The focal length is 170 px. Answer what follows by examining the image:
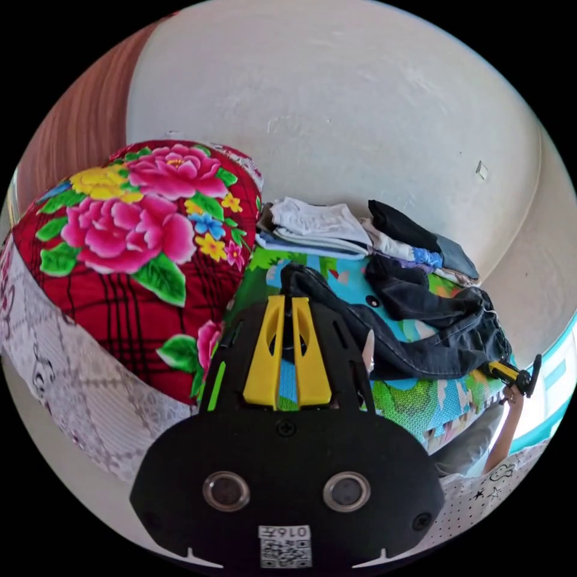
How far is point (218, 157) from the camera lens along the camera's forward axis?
45.0 centimetres

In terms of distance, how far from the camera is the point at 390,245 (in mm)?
615

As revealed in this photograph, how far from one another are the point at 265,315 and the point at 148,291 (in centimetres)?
20.6

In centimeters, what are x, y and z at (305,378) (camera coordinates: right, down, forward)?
(0.6, 3.6, 6.8)

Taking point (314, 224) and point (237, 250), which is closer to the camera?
point (237, 250)

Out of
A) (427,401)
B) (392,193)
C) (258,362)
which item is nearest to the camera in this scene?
(258,362)

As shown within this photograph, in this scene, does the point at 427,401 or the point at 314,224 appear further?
the point at 314,224

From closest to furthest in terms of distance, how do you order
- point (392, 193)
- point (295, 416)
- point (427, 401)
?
1. point (295, 416)
2. point (427, 401)
3. point (392, 193)

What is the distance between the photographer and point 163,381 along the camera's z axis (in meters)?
0.161

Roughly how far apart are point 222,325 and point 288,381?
0.582ft

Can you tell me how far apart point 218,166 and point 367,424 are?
0.671 metres

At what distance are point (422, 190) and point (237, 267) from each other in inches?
43.08

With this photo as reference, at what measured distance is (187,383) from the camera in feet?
0.624

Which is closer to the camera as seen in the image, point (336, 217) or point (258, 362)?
point (258, 362)

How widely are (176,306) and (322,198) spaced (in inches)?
34.47

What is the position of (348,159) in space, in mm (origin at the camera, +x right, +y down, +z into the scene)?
(287, -664, 655)

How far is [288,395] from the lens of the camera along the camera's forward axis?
0.281 meters

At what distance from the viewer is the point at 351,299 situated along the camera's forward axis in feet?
1.574

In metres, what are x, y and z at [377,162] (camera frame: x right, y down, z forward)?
(0.443, -0.670, 0.643)

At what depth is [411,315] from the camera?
43.4 cm

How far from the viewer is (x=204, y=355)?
0.233 metres

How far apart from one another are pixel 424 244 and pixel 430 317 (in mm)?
379

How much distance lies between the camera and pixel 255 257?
52.4 cm
